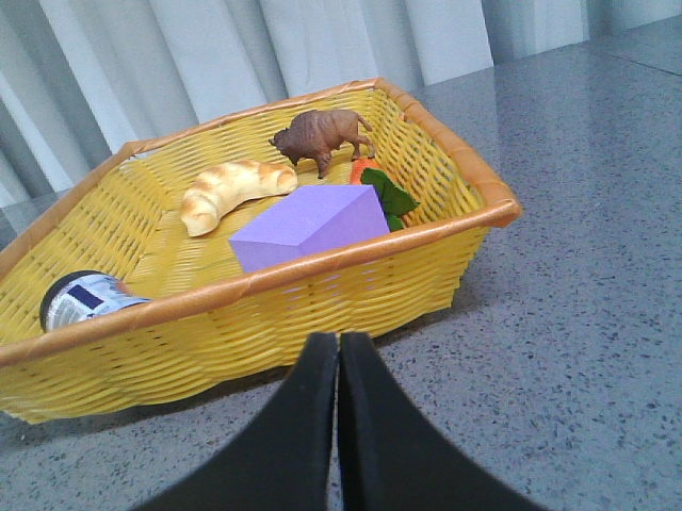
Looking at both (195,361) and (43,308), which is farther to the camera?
(43,308)

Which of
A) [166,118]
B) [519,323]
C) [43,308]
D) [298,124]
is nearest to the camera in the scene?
[519,323]

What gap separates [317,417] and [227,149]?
0.50 m

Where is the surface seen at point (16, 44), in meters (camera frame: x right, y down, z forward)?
(-0.416, -0.258, 0.685)

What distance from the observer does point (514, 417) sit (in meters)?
0.21

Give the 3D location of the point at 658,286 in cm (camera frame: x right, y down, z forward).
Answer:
(15.4, 2.1, 25.4)

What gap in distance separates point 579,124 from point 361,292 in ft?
1.09

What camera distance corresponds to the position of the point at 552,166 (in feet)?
1.31

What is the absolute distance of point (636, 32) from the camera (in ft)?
2.20

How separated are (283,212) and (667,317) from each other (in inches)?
7.39

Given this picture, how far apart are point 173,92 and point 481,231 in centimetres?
61.1

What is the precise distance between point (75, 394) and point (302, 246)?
11.9 cm

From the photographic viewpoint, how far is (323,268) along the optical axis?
20.3 centimetres

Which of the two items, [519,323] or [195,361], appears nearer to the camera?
[195,361]

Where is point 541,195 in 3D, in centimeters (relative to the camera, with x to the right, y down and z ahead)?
(14.1, -3.3, 36.4)

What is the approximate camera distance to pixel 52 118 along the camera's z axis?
730 mm

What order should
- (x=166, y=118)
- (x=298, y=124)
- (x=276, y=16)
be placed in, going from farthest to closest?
(x=166, y=118)
(x=276, y=16)
(x=298, y=124)

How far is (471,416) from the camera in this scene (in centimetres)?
21.4

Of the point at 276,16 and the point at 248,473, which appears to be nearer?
the point at 248,473

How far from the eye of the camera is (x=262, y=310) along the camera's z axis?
0.21 m

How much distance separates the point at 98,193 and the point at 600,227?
14.95 inches

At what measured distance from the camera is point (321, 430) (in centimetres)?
7.6

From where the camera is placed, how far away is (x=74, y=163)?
75.9cm
